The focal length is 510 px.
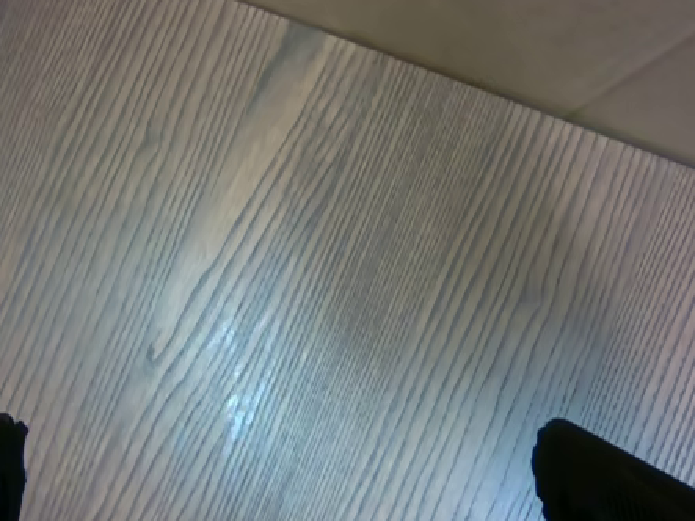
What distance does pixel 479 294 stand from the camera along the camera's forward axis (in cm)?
35.5

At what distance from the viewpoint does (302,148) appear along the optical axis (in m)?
0.35

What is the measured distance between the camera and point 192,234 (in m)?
0.35

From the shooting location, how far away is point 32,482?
334 mm

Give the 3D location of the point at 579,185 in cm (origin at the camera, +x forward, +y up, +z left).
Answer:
(36.1, 5.0, -15.5)

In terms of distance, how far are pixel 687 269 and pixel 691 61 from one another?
133 millimetres

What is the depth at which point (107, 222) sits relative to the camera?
345mm

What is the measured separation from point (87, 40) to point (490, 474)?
0.41 m

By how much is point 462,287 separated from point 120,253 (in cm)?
23.8

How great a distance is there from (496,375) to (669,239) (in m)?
0.15

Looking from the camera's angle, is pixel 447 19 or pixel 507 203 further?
pixel 507 203

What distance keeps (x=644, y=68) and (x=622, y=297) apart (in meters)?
0.14

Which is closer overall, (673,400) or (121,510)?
(121,510)

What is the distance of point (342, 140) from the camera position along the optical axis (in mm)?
355

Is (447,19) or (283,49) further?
(283,49)

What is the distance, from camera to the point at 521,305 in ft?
1.17

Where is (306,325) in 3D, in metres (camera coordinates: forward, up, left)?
(0.348, -0.044, 0.029)

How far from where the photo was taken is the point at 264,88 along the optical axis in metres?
0.35

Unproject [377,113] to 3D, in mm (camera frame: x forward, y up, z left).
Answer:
(357, 102, -20)

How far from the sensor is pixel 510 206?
35.8cm

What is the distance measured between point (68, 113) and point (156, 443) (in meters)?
0.24
